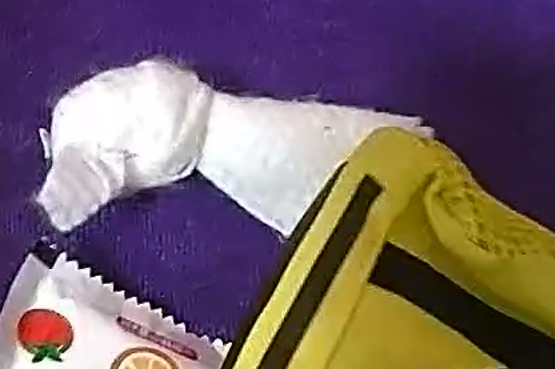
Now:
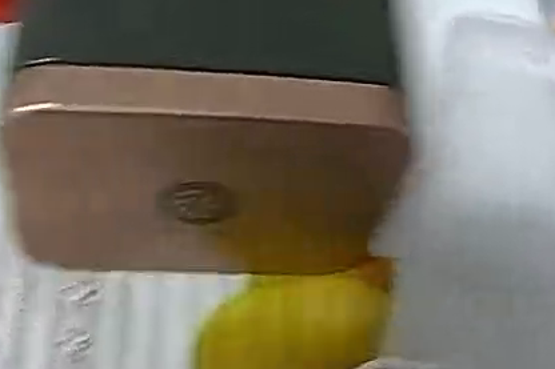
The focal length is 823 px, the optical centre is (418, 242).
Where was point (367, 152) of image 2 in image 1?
out of view
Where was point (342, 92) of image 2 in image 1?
out of view
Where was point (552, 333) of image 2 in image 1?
out of view
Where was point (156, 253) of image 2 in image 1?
out of view
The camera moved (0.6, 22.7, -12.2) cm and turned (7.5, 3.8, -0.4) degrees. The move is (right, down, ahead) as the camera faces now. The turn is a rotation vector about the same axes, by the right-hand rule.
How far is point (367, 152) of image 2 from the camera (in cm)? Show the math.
In image 1: out of view, so can't triangulate
Estimated depth ~ 15.8 cm
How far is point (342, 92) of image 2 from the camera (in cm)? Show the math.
In image 1: out of view, so can't triangulate
Estimated depth ~ 14.9 cm
